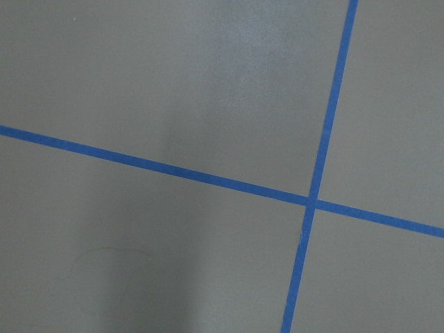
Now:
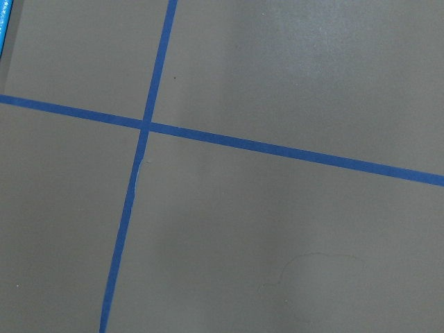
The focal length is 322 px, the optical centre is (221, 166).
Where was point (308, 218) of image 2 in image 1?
[103, 215]
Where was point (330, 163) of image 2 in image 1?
[128, 162]
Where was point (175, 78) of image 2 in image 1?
out of view
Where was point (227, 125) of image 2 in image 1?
[32, 122]
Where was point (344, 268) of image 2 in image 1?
[133, 262]
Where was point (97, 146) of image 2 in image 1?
out of view
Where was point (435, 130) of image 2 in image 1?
[222, 137]
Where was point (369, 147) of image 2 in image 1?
[164, 149]
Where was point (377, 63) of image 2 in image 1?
[176, 74]
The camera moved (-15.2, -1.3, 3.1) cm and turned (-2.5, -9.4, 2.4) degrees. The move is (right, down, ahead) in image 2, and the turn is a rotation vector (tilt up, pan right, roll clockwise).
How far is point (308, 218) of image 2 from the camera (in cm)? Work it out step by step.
Same point in image 1: (103, 215)
Lens distortion: small
Corrected for the turn = (103, 215) rotated by (2.5, 9.4, -2.4) degrees = (162, 202)
Shift in x = 162 − 308 = -146 px
Pixels from centre = 162 − 221 = -59 px
Depth = (focal length × move right − pixels from centre × move ahead) / shift = (322 × (-15.2) − (-59) × 3.1) / (-146) = (-4894.4 − (-182.9)) / (-146) = -4711.5 / (-146) = 32.3 cm
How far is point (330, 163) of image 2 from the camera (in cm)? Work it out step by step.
Same point in image 1: (128, 162)
Lens distortion: small
Corrected for the turn = (128, 162) rotated by (2.5, 9.4, -2.4) degrees = (183, 151)
Shift in x = 183 − 330 = -147 px
Pixels from centre = 183 − 221 = -38 px
Depth = (focal length × move right − pixels from centre × move ahead) / shift = (322 × (-15.2) − (-38) × 3.1) / (-147) = (-4894.4 − (-117.8)) / (-147) = -4776.6 / (-147) = 32.5 cm
